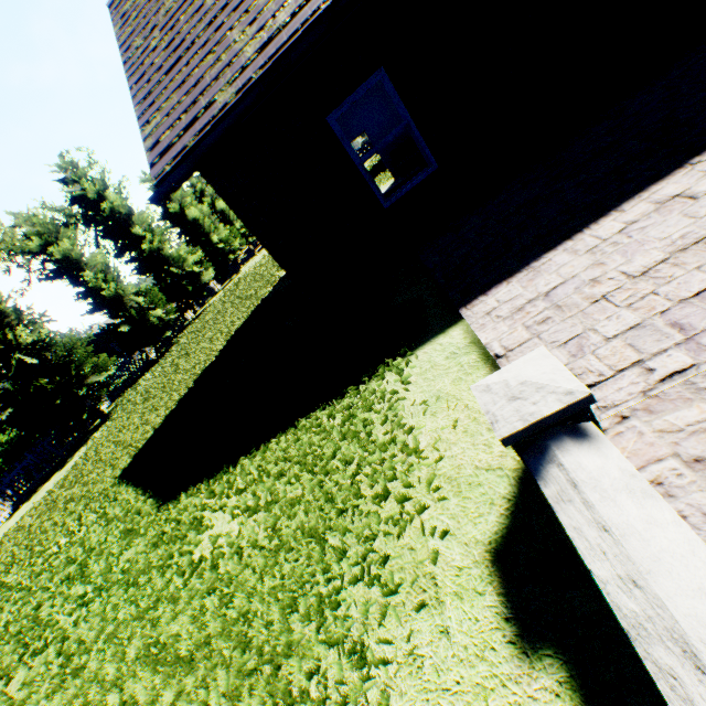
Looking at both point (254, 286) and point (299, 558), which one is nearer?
point (299, 558)

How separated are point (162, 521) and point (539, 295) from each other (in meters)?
5.31

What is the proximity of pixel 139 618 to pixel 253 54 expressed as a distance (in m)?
7.13

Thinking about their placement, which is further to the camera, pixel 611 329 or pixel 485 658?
pixel 611 329

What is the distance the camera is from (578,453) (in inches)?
60.5

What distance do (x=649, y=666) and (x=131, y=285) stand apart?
27.5 meters

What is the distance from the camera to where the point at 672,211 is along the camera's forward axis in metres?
2.78

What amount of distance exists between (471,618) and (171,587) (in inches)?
123

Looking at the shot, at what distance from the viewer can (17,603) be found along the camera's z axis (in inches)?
237

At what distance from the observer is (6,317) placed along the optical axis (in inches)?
594

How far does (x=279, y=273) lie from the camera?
49.8ft

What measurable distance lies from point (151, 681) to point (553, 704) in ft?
9.76

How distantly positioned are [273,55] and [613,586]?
6.37 meters

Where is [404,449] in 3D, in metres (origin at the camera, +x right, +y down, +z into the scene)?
(0.43, 0.81, 2.96)

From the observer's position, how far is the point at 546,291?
9.95ft

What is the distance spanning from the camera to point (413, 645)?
6.31 ft

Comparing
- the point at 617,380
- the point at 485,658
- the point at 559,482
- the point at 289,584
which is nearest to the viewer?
the point at 559,482

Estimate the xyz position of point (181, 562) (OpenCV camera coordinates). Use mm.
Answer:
(-1825, 2224, 3756)

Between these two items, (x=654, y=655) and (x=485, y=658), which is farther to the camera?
(x=485, y=658)

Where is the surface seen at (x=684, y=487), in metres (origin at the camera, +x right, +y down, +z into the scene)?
(1.42, 0.57, 1.51)

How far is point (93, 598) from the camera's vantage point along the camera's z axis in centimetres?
448

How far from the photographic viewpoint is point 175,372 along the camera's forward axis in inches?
525

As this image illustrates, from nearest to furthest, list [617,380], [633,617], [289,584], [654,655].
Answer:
[654,655] → [633,617] → [617,380] → [289,584]
